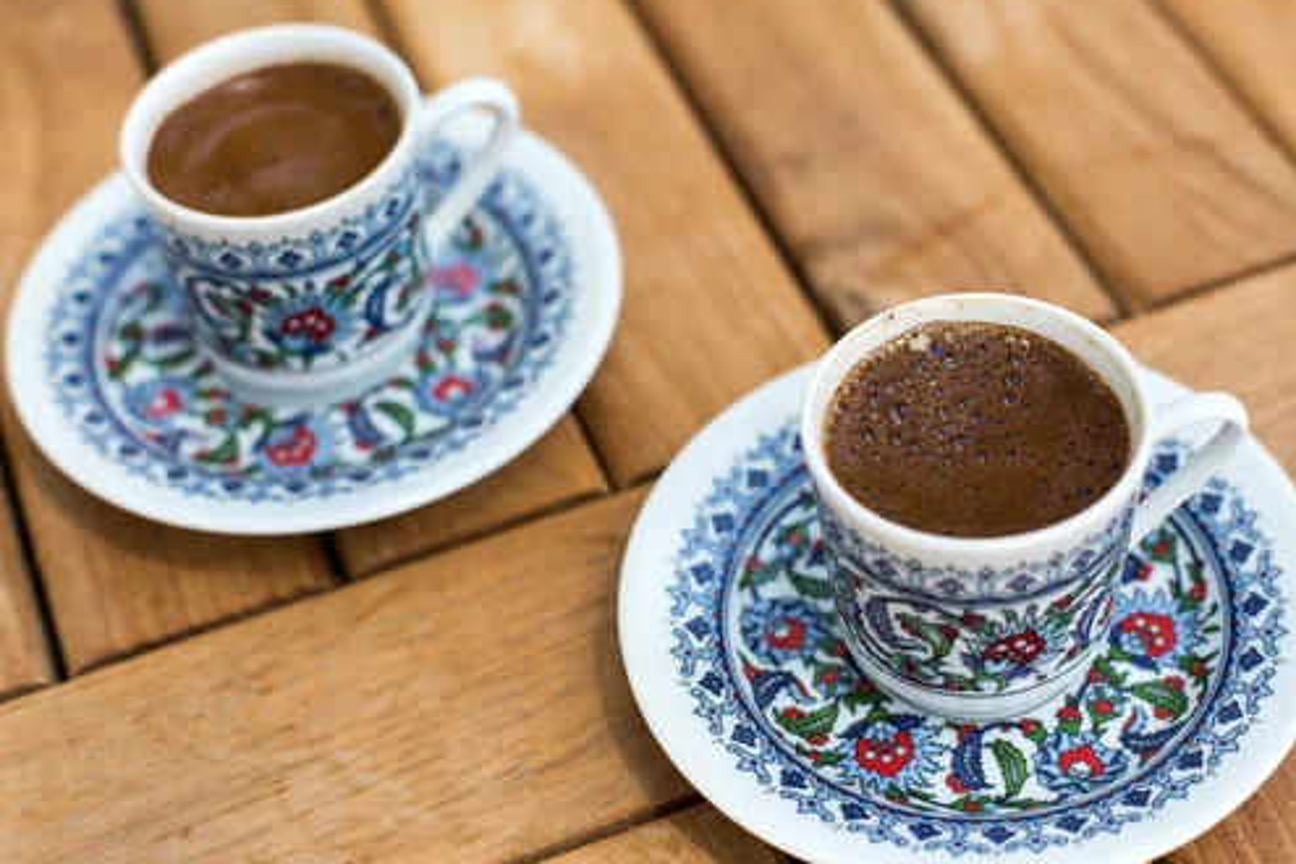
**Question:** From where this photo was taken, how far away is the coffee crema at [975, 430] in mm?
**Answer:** About 428 mm

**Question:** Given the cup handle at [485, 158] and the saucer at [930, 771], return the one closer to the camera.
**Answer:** The saucer

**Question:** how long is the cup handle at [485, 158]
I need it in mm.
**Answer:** About 36 mm

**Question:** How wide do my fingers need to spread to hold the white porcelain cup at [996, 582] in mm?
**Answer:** About 62 mm

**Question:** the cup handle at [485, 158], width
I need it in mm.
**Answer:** About 17 mm

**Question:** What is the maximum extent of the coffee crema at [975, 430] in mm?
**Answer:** About 50 mm

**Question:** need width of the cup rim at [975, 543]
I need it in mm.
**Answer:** About 54 mm

